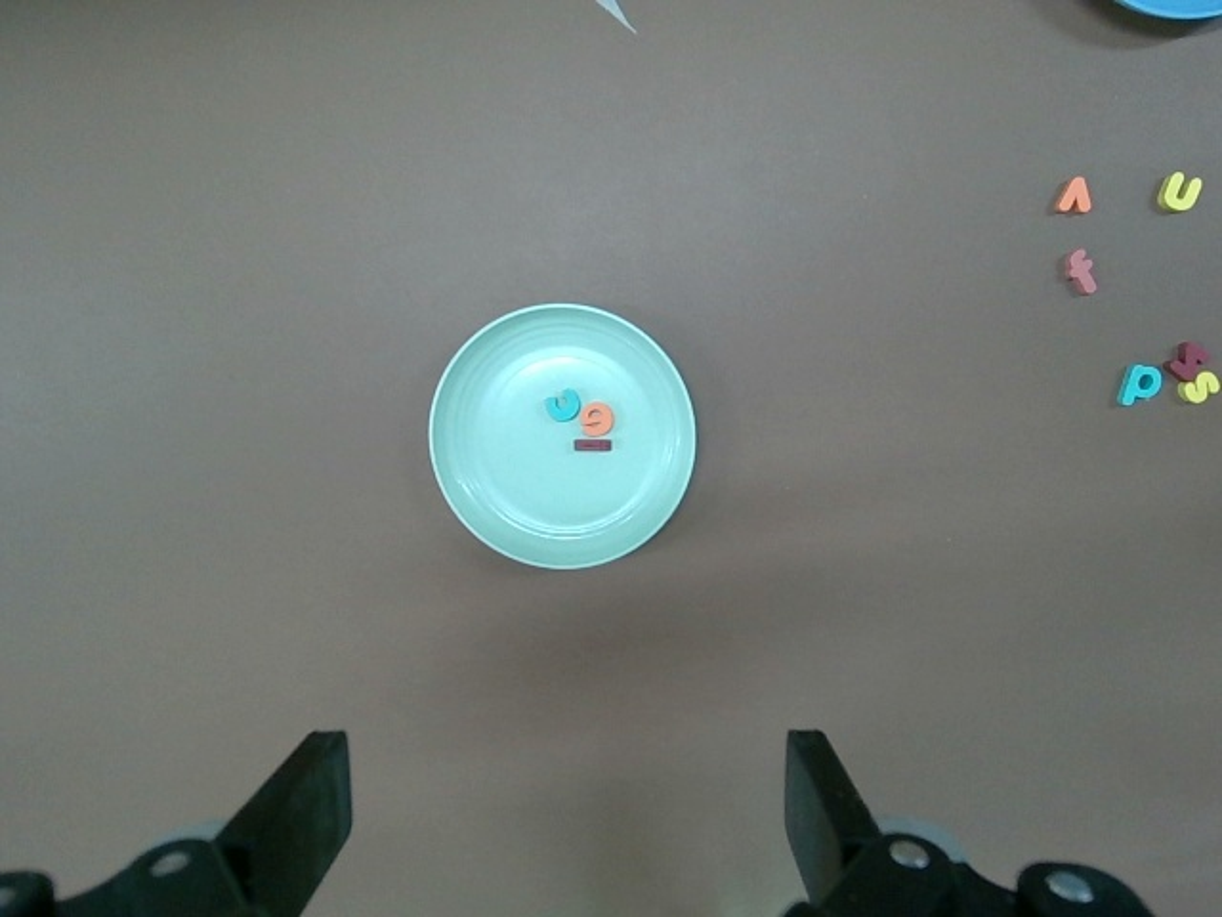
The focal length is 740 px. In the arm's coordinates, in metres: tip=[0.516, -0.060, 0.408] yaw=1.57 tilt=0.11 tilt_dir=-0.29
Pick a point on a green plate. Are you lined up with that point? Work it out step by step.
Green plate: pixel (558, 501)
Going straight down, the gripper lands at: (620, 445)
Offset right in the picture ≈ -0.048 m
Offset up in the picture ≈ -0.043 m
Picture right, in the arm's axes = (cos(yaw), sin(yaw)) = (cos(1.57), sin(1.57)) = (0.001, 1.000)
Picture up, in the arm's axes = (-sin(yaw), cos(yaw)) = (-1.000, 0.001)
Move = offset right × picture right + offset up × picture up = -0.048 × (0.001, 1.000) + (-0.043) × (-1.000, 0.001) = (0.043, -0.048) m
New position = tip + move = (0.516, -0.060) + (0.043, -0.048) = (0.559, -0.108) m
Distance to move = √(0.043² + (-0.048)²) = 0.064 m
Lined up (within 0.02 m)? 0.064 ≥ 0.02, so no
